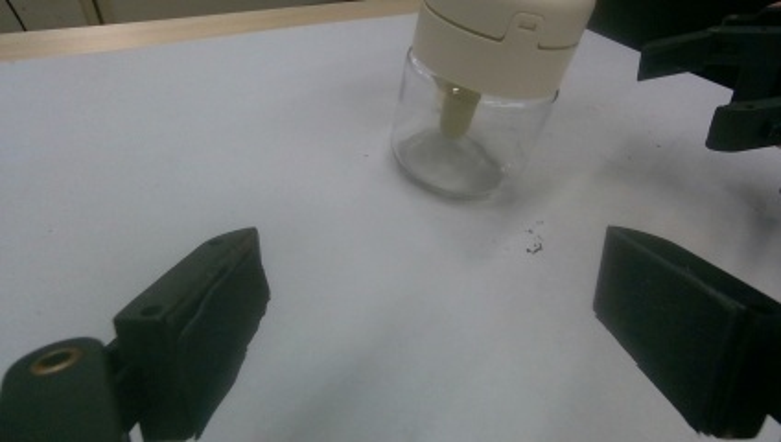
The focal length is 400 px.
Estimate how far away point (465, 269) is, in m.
0.200
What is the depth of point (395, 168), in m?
0.249
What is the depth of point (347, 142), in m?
0.261
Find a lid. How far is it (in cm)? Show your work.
Position in the image: (498, 45)
Endpoints: (413, 49), (573, 49)
Apparent span = 573 - 413 = 160 px
Actual span: about 7.4 cm
Distance from the camera = focal length * actual span / apparent span = 400 * 7.4 / 160 = 18.5 cm
